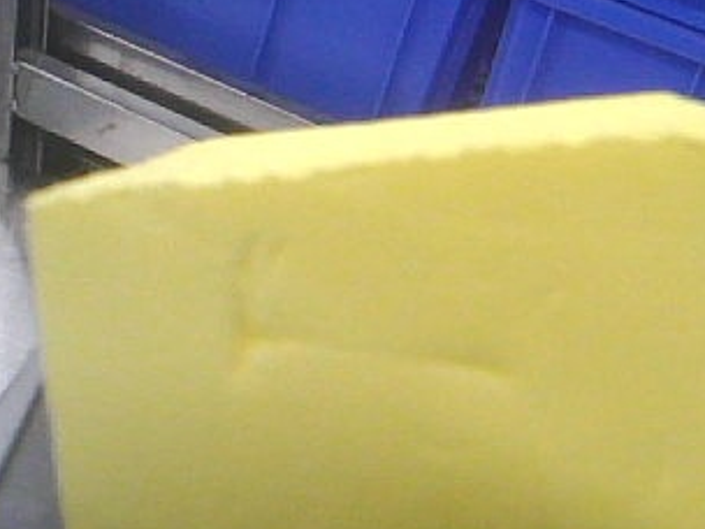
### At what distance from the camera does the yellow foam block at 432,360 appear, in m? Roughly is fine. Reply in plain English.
The depth of the yellow foam block at 432,360 is 0.08 m.

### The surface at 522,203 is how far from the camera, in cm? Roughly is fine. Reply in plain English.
Along the camera's viewing axis, the surface at 522,203 is 7 cm out.

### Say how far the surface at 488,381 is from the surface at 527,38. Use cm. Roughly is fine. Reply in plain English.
The distance separating the surface at 488,381 and the surface at 527,38 is roughly 66 cm.

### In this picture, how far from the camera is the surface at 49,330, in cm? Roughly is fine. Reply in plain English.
The surface at 49,330 sits 8 cm from the camera.

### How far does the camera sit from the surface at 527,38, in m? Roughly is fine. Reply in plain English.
Along the camera's viewing axis, the surface at 527,38 is 0.72 m out.

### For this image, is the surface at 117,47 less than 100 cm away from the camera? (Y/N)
Y

